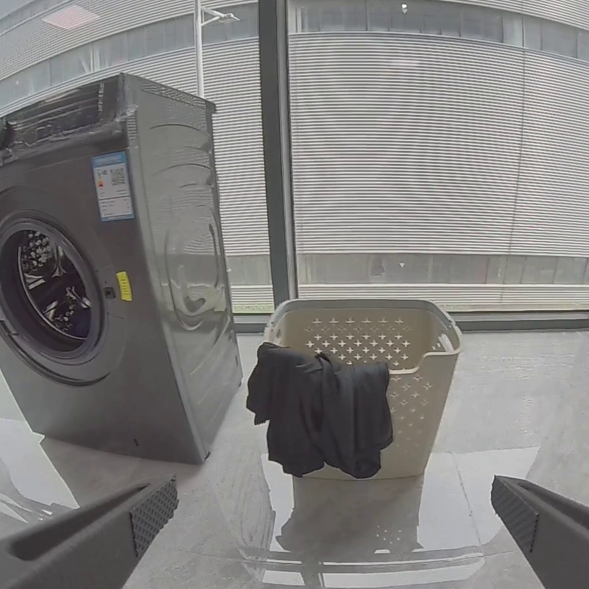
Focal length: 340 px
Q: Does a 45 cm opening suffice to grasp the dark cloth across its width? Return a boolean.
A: true
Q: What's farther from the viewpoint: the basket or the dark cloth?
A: the basket
